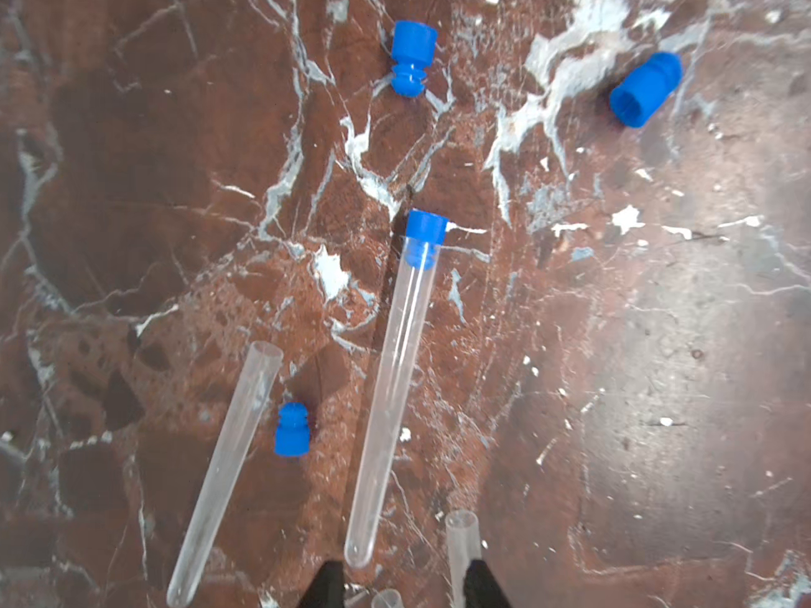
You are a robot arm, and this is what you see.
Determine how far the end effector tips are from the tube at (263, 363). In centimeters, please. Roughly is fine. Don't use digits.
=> Twelve centimetres
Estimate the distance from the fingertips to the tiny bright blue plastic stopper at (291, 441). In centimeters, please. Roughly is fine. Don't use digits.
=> Eleven centimetres
